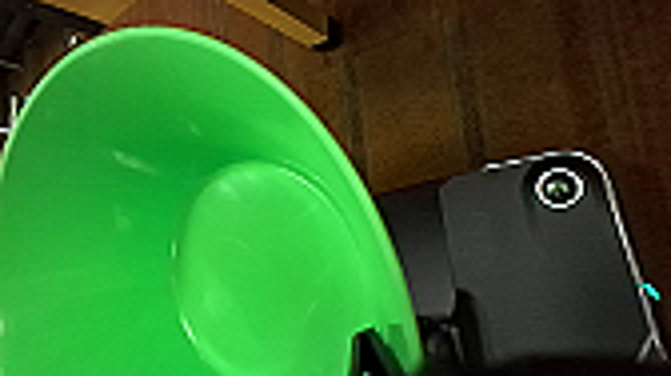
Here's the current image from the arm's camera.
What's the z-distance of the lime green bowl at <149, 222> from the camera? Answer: 7.7 in.
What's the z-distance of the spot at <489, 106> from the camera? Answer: 32.4 in.
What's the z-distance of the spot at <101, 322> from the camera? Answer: 7.3 in.
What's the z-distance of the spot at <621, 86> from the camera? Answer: 26.9 in.
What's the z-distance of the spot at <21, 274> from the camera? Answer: 7.0 in.
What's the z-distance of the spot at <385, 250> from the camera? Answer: 4.5 in.
